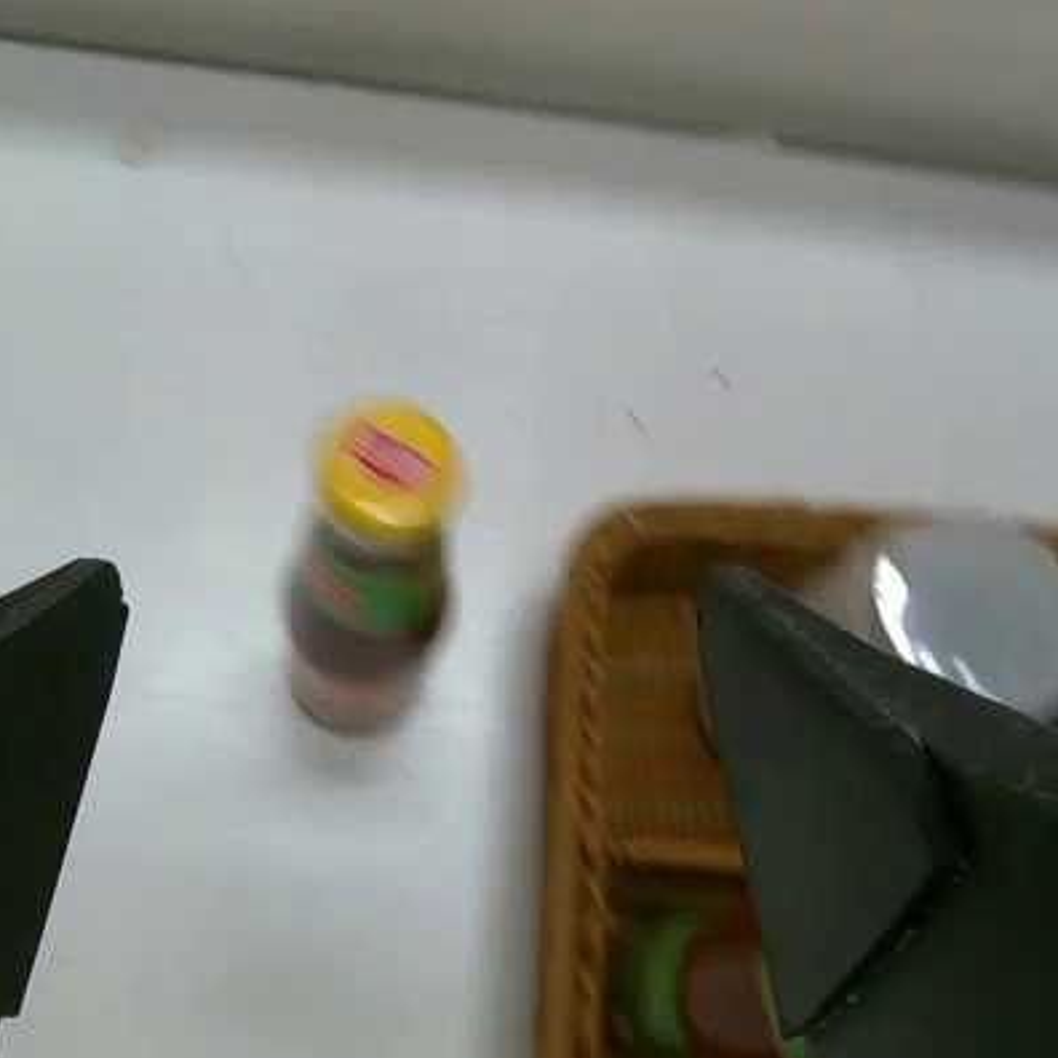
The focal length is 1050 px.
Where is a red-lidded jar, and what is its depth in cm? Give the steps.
Position in the image: (370, 591)
Edge pixels: (299, 549), (448, 583)
Size in pixels = √((448 − 299)² + (583 − 549)²) = 153 px
Physical size ≈ 4.0 cm
Distance = focal length × physical size ÷ size in pixels = 1050 × 4.0 ÷ 153 = 27.5 cm
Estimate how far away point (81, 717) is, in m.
0.136
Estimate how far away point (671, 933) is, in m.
0.324
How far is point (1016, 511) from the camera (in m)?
0.470
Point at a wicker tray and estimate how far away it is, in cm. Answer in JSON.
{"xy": [637, 805], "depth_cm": 39.1}
